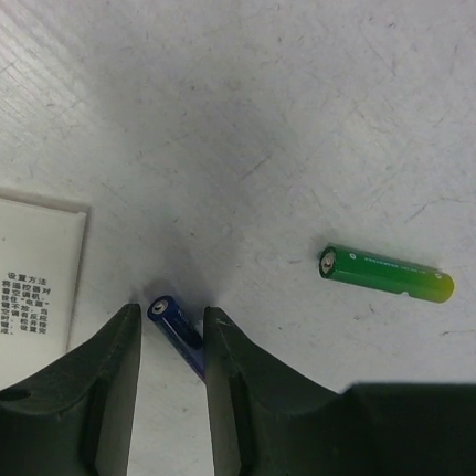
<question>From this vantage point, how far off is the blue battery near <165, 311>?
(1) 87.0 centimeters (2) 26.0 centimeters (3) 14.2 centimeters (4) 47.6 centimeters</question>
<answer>3</answer>
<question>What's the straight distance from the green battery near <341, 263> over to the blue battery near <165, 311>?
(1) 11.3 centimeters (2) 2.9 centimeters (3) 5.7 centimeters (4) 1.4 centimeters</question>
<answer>3</answer>
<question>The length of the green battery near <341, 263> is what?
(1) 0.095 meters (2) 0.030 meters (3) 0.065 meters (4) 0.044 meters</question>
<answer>4</answer>
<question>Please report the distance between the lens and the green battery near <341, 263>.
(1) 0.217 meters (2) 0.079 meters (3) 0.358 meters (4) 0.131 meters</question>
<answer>4</answer>
